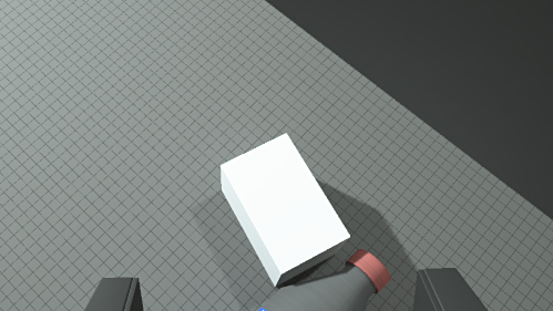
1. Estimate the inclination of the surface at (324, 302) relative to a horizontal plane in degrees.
30
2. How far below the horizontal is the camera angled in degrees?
68
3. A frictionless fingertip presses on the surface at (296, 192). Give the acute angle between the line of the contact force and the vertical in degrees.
0
